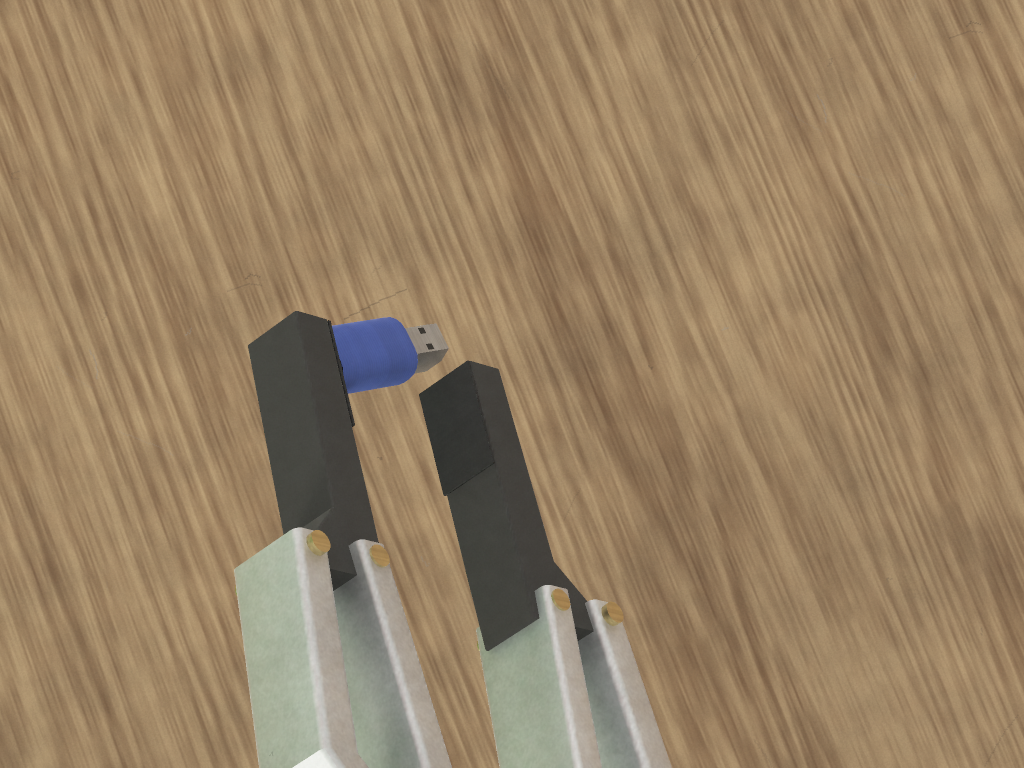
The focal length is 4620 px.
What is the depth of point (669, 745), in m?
2.178
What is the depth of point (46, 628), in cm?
219.5
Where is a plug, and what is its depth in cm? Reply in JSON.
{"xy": [386, 352], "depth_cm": 88.3}
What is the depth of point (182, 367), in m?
2.237
